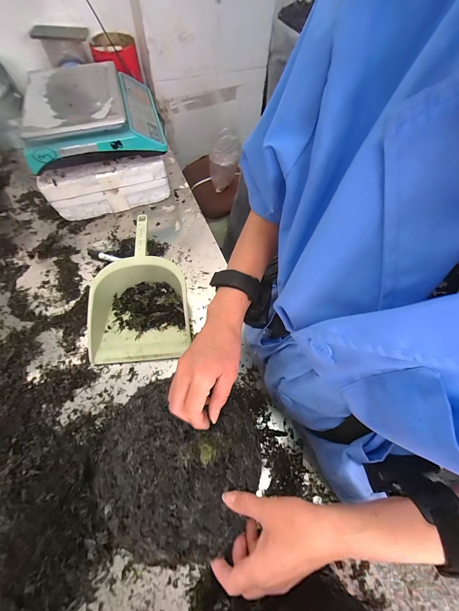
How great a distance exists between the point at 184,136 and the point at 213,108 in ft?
0.51

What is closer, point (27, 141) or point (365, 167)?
point (365, 167)

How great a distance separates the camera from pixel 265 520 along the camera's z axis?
250 mm

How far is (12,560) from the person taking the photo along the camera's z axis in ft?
1.34

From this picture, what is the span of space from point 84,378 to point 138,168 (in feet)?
1.81

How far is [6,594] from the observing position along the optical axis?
0.39 meters

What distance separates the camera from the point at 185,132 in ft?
3.46

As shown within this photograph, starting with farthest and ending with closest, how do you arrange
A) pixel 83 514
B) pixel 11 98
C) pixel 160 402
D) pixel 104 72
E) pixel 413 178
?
pixel 11 98 > pixel 104 72 > pixel 83 514 > pixel 160 402 > pixel 413 178

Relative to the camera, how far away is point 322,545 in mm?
226

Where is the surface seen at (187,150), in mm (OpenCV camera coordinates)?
(-182, -678, 1117)

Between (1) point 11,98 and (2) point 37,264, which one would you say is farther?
(1) point 11,98

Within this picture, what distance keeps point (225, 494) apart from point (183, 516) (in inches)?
2.18

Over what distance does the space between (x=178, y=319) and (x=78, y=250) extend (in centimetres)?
36.8

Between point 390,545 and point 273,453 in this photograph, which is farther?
point 273,453

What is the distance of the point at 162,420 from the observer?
334 mm

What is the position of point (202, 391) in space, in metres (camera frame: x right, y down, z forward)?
(-0.029, 0.092, 0.272)

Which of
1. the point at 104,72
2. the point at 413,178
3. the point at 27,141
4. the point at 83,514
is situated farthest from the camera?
the point at 104,72

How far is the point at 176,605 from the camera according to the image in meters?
0.41

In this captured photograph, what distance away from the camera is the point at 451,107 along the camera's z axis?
0.12m

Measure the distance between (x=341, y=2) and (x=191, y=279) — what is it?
557 millimetres

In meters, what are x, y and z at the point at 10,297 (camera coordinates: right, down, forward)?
(-0.543, -0.019, 0.635)

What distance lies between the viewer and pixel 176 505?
11.80 inches

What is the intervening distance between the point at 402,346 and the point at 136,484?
0.33 m
